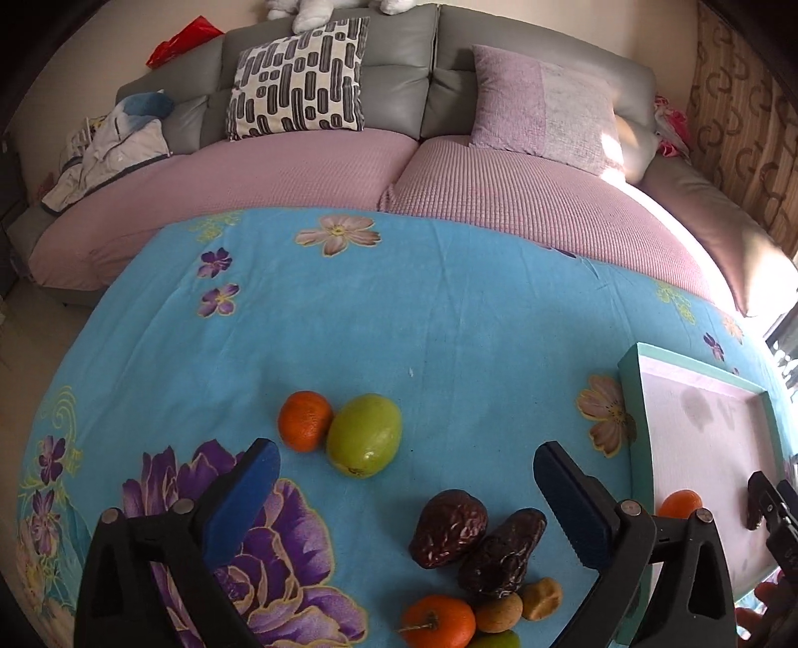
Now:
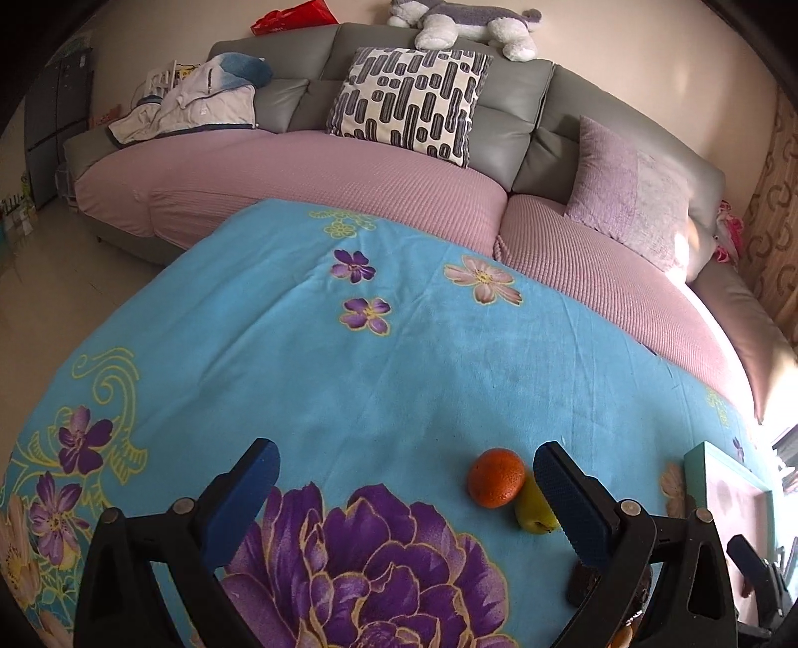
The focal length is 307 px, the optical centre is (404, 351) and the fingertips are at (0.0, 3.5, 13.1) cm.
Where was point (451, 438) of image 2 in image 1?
[277, 391]
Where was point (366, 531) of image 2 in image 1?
[202, 479]
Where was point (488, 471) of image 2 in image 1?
[283, 414]
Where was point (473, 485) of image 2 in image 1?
[281, 431]
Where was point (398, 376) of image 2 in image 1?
[236, 346]
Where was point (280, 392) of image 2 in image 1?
[153, 383]
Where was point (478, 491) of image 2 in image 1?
[283, 435]
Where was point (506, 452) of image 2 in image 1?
[304, 394]
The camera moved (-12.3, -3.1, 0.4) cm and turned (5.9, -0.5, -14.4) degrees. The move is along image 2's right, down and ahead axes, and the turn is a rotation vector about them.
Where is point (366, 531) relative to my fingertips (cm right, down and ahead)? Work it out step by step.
In image 1: (202, 479)
Lens distortion: too large to triangulate
Estimated depth ≈ 13.8 cm
Right of the camera ≈ -1.9 cm
Down from the camera ≈ 9.3 cm
From the fingertips = (right, down, depth) - fingertips = (-1.9, 9.3, 13.8) - (0.0, 3.5, 13.1) = (-1.9, 5.8, 0.7) cm
Between the fingers? no
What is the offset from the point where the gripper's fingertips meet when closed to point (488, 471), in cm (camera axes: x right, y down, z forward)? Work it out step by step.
In image 1: (283, 414)
Lens distortion: too large to triangulate
Estimated depth ≈ 15.5 cm
Right of the camera ≈ 4.6 cm
Down from the camera ≈ 6.6 cm
From the fingertips = (right, down, depth) - fingertips = (4.6, 6.6, 15.5) - (0.0, 3.5, 13.1) = (4.6, 3.1, 2.4) cm
Between the fingers? no
